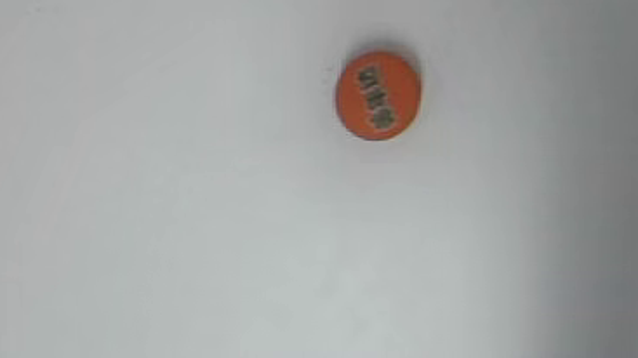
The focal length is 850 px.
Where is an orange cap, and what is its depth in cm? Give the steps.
Position in the image: (378, 96)
Endpoints: (378, 51), (378, 139)
Apparent size = 139 − 51 = 88 px
Actual size ≈ 2.8 cm
Depth = focal length × actual size ÷ apparent size = 850 × 2.8 ÷ 88 = 27.0 cm
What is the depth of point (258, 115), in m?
0.295
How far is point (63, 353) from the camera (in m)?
0.329
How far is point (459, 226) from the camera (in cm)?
29.5
